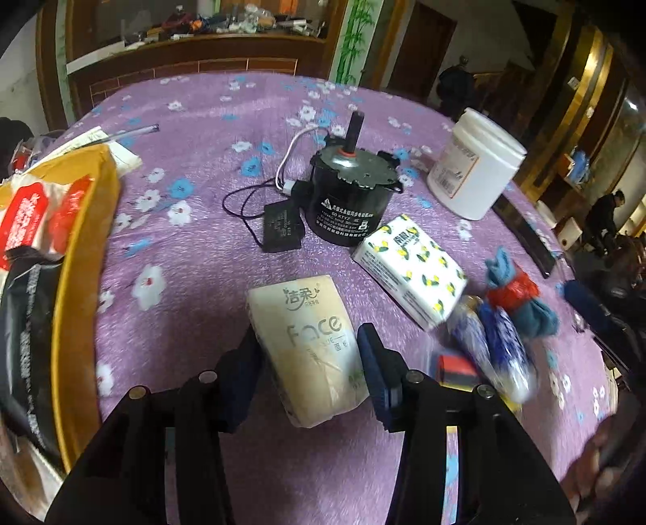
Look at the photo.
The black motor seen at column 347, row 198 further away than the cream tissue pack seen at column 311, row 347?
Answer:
Yep
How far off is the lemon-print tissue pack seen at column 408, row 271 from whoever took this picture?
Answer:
The camera is 144 mm from the lemon-print tissue pack seen at column 408, row 271.
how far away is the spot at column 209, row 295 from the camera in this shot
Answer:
Looks like 138 mm.
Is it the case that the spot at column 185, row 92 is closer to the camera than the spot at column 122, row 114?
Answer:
Nope
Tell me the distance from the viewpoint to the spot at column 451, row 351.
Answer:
It's about 129 mm away.
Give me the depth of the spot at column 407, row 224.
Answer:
Looks like 170 mm.
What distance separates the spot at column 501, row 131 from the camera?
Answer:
192 mm.
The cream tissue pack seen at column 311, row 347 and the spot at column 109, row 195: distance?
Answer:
The distance is about 182 mm.
